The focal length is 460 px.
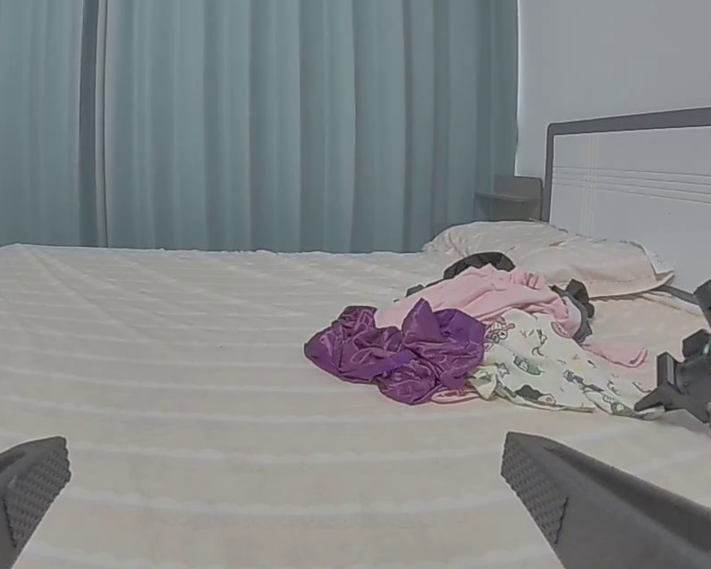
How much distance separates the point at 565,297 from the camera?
0.821 metres

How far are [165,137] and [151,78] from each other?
0.800 feet

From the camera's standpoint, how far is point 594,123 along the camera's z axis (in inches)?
51.99

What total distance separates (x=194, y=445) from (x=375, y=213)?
57.16 inches

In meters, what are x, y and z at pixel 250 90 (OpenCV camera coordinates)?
(-0.390, -0.737, 1.637)

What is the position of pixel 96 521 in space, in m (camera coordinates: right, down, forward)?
(-0.216, 0.214, 0.348)

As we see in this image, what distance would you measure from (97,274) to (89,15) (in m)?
1.166

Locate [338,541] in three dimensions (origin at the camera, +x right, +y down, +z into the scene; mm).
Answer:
(-9, 221, 379)

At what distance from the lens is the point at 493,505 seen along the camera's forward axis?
1.407ft

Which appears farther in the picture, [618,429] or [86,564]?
[618,429]

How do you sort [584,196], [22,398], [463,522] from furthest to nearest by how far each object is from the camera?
1. [584,196]
2. [22,398]
3. [463,522]

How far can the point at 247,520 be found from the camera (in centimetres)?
39.0

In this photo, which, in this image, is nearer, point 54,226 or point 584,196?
point 584,196

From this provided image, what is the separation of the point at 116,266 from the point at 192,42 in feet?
3.132

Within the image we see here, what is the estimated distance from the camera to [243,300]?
99.4 centimetres

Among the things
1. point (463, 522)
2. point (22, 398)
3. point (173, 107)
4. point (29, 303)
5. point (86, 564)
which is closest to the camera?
point (86, 564)

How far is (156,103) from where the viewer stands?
159.0cm

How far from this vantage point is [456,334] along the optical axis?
697 mm

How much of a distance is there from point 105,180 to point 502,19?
1775 millimetres

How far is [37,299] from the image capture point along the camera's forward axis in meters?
0.874

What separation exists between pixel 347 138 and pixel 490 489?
150.7 centimetres

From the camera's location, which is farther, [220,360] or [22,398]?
[220,360]

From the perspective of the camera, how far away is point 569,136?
4.800 ft
